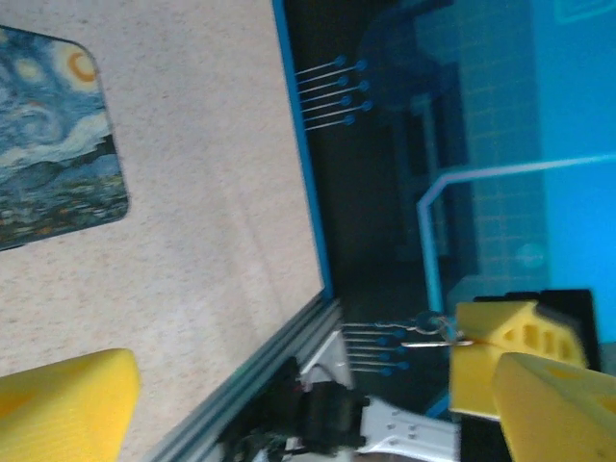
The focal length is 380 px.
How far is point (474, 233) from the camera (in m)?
0.679
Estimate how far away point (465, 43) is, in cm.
61.8
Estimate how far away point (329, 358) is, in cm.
76.1
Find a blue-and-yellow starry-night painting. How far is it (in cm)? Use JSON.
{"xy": [61, 175], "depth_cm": 24.4}
